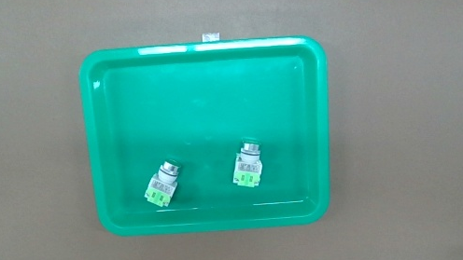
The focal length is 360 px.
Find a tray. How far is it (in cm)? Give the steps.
Location: (200, 110)
Edge pixels: (87, 141), (327, 125)
Size in the image = sqrt((327 - 87)**2 + (141 - 125)**2) = 241 px
Physical size ~ 33.4 cm
Distance from the camera = focal length * physical size / size in the image = 360 * 33.4 / 241 = 49.9 cm
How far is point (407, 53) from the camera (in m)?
0.509
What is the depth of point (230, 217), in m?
0.528
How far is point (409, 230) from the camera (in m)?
0.557
